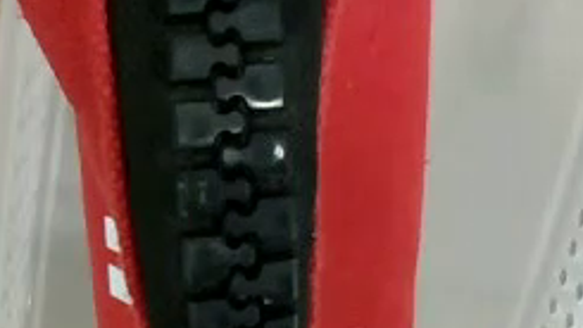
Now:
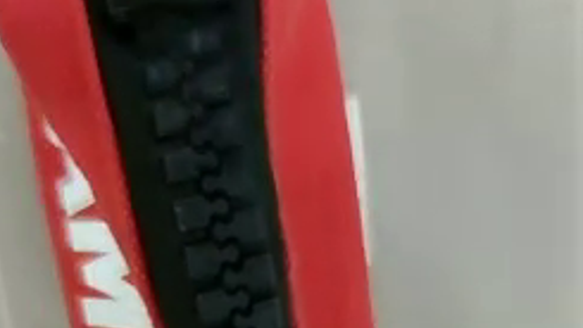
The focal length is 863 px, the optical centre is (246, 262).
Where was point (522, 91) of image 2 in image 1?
[539, 81]
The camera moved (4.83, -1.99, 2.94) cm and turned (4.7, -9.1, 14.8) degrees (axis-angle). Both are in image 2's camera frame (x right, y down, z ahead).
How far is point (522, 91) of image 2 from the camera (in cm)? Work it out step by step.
In image 1: (539, 81)
Lens distortion: too large to triangulate
Depth ≈ 24.3 cm
